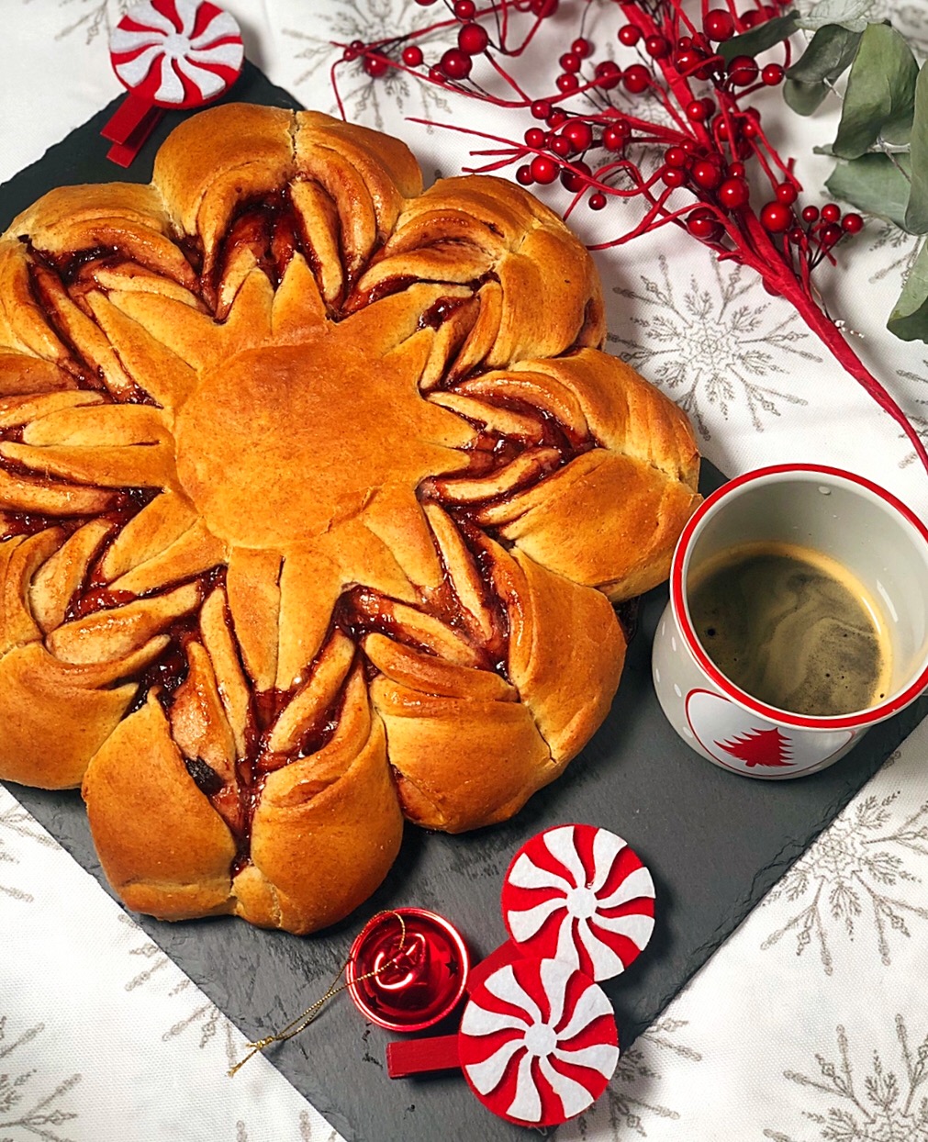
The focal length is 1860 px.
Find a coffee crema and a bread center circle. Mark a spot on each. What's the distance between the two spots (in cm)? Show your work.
Coffee crema: pixel (791, 630), depth: about 51.5 cm
Bread center circle: pixel (303, 441), depth: about 49.2 cm
Difference across the image: about 14.2 cm
Depth difference = 51.5 - 49.2 = 2.3 cm
Distance = sqrt(difference across the image^2 + depth difference^2) = sqrt(14.2^2 + 2.3^2) = 14.4 cm
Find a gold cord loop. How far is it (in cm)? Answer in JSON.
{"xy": [324, 998], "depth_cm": 51.2}
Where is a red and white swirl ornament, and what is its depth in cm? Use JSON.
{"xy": [538, 1042], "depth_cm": 49.3}
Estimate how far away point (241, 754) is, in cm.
47.8
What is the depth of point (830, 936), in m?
0.537
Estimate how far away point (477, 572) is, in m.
0.490
